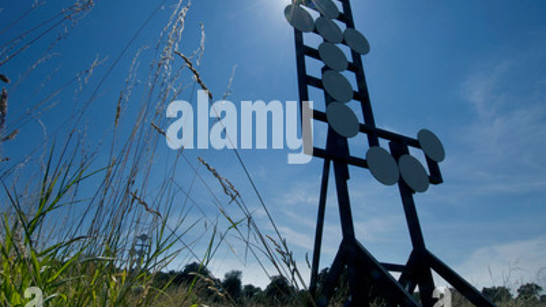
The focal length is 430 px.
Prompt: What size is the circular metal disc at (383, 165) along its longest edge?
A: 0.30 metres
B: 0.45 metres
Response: A

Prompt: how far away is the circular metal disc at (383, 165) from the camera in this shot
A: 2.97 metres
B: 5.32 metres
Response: A

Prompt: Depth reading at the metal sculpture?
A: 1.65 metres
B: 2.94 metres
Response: B

